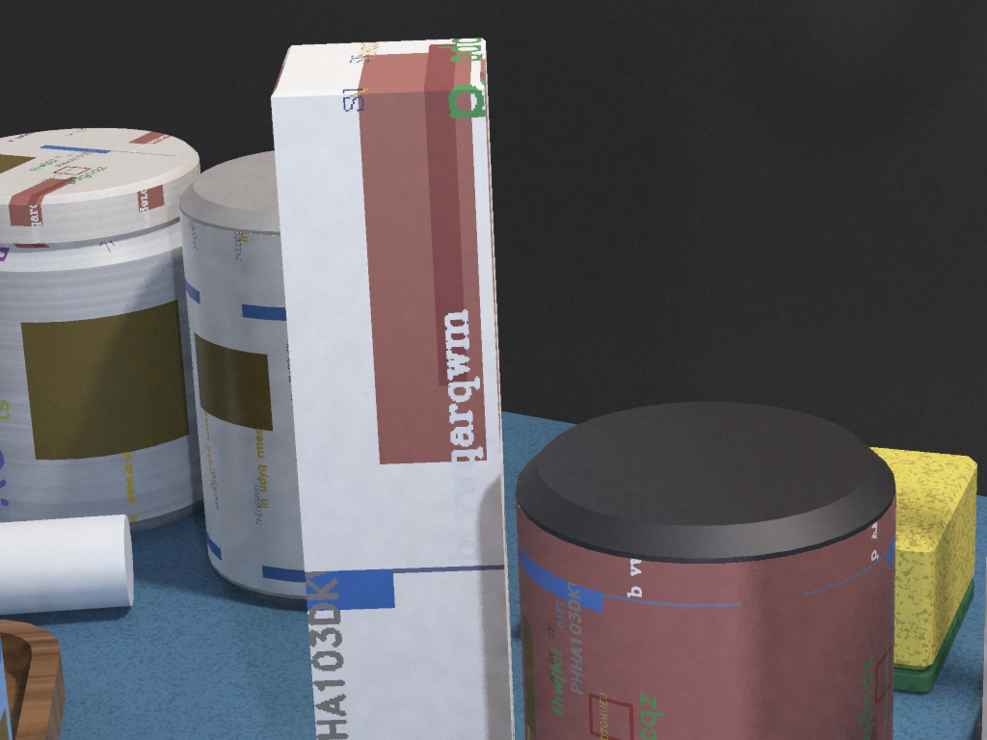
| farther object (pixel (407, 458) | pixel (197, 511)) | pixel (197, 511) |
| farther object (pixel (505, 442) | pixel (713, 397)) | pixel (713, 397) |
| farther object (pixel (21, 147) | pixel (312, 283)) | pixel (21, 147) |
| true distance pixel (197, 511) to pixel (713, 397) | 251 millimeters |
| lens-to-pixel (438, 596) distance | 500 millimeters |
